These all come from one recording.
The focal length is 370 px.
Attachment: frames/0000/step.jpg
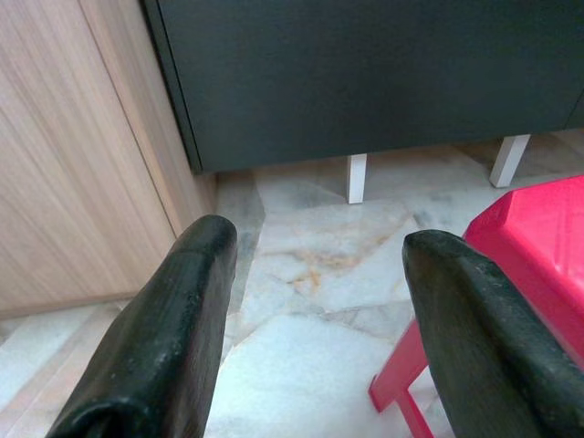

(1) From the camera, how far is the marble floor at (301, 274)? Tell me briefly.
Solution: About 80.2 centimeters.
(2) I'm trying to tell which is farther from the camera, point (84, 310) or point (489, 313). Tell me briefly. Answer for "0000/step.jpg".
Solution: Farther: point (84, 310)
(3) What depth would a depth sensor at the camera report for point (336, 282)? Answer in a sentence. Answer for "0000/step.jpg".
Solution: I'd estimate 78.2 centimeters.
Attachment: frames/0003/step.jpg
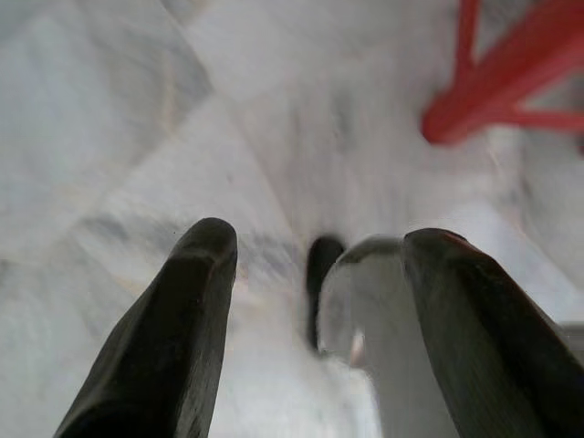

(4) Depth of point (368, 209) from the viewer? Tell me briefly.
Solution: 63.4 centimeters or so.
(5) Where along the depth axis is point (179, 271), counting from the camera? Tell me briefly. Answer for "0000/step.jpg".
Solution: About 7.0 centimeters.
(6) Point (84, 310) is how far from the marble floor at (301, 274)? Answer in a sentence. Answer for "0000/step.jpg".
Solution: They're about 45.2 centimeters apart.
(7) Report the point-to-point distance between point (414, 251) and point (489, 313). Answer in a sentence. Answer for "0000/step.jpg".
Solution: The distance is about 3.2 centimeters.
